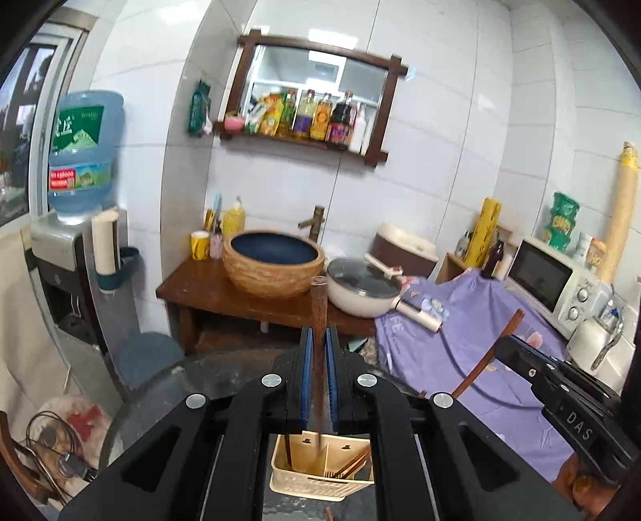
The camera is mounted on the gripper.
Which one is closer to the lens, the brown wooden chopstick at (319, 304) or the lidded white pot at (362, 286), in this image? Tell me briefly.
The nearer one is the brown wooden chopstick.
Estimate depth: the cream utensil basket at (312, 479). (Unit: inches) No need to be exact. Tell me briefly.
The depth is 9 inches.
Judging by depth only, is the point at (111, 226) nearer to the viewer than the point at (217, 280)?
Yep.
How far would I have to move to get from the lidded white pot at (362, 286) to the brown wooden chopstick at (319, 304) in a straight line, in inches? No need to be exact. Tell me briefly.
Best guess: 29 inches.
